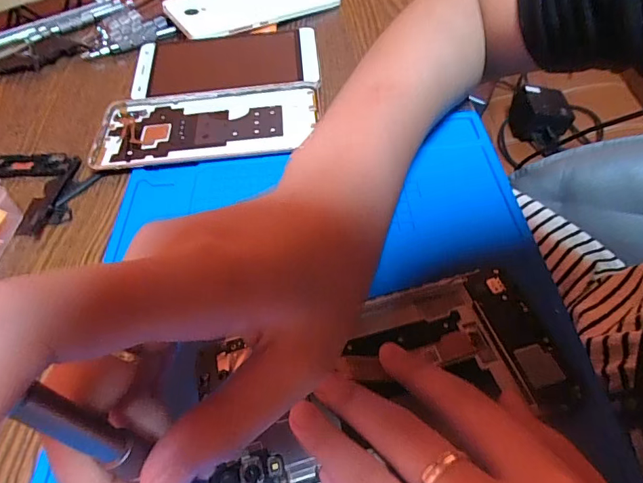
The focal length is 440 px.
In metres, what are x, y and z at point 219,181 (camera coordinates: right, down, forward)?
(-0.064, -0.037, 0.274)

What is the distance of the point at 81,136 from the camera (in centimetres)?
31.6

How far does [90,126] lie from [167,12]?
0.461 feet

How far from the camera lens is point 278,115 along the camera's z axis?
0.313m

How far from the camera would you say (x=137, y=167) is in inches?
11.19

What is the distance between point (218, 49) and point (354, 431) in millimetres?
326

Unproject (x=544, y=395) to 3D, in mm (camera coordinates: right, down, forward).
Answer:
(88, 61, 173)

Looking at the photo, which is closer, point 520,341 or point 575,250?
point 520,341

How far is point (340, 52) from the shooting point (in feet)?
1.210

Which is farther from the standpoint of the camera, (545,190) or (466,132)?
(545,190)

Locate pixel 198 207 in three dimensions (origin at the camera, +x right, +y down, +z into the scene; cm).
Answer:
(-7.4, -2.0, 26.3)

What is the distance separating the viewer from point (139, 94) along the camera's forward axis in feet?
1.081

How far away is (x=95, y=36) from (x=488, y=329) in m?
0.412

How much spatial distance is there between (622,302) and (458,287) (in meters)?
0.309

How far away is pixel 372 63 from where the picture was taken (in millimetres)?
237

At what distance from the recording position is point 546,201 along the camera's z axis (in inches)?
21.32

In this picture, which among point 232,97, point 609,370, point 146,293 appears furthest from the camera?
point 609,370

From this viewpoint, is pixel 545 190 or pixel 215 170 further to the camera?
pixel 545 190

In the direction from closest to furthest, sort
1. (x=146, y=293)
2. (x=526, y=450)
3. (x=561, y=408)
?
(x=146, y=293) < (x=526, y=450) < (x=561, y=408)

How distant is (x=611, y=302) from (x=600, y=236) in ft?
0.408

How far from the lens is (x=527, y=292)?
0.203 metres

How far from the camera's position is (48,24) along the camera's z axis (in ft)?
1.375

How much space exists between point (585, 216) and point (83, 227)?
1.729 feet
